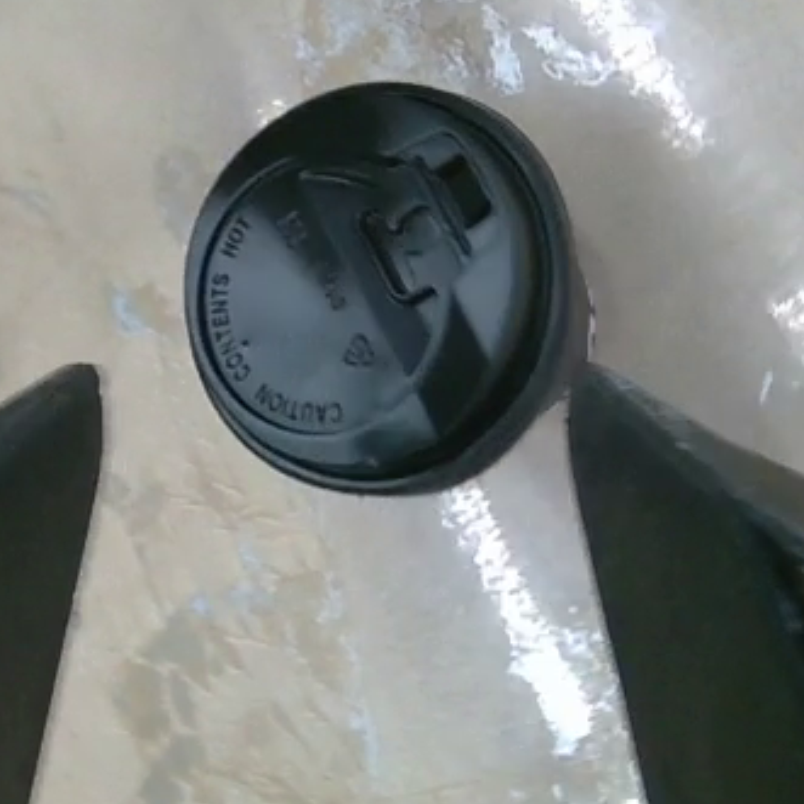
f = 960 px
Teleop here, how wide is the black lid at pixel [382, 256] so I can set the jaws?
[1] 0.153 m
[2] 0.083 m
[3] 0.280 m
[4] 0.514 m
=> 2
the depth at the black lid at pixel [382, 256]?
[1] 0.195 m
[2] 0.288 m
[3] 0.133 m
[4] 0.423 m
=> 1
